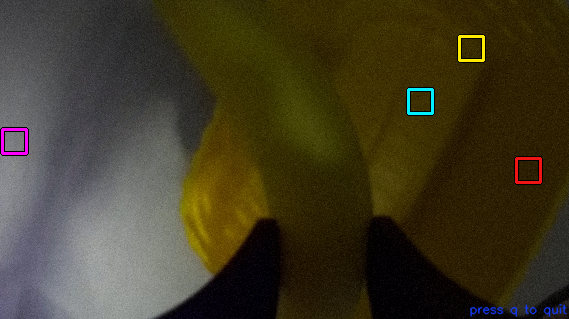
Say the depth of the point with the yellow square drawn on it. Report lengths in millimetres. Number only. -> 297
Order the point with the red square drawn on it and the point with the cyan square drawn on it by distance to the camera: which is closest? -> point with the red square drawn on it
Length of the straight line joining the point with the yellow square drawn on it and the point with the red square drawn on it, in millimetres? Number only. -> 108
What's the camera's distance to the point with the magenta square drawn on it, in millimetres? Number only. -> 351
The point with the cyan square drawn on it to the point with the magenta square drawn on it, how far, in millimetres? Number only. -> 348
